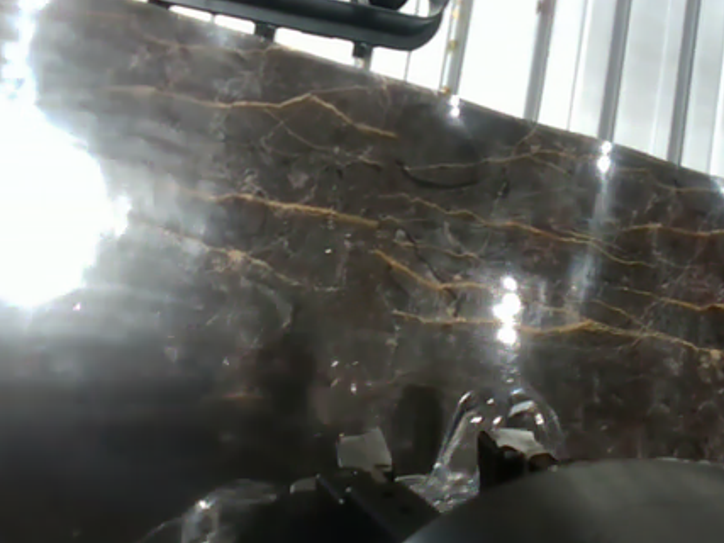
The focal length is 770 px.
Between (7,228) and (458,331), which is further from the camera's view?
(458,331)

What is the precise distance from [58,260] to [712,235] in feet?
1.057

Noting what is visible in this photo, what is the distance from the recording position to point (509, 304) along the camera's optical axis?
36.1 centimetres

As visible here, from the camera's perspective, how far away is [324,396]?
322mm

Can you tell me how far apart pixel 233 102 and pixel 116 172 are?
0.185ft

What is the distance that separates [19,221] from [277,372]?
0.380 feet

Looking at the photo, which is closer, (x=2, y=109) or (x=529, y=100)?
(x=2, y=109)

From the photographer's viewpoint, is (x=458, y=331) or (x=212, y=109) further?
(x=458, y=331)

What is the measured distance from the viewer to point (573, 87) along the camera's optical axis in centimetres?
38.6

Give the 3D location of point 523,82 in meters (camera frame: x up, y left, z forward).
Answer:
(0.090, -0.076, 0.375)

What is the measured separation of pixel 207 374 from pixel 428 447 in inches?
4.12

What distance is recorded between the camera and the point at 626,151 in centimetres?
39.3

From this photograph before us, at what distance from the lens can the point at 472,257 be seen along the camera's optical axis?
1.163 feet

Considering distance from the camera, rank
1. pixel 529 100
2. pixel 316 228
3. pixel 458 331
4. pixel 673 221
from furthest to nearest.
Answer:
pixel 673 221 > pixel 529 100 > pixel 458 331 > pixel 316 228

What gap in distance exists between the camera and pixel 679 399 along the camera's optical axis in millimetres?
399

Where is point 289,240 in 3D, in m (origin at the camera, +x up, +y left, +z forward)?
(0.013, 0.030, 0.319)

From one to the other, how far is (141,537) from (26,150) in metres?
0.153

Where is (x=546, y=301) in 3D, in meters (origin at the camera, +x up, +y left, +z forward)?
(-0.014, -0.087, 0.370)

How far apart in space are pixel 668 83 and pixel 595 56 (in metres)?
0.046

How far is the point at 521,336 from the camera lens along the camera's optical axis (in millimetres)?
363

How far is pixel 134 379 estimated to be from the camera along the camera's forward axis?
290 millimetres

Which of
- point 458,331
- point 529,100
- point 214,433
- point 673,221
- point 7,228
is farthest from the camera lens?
point 673,221

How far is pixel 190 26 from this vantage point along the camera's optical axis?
30.7cm
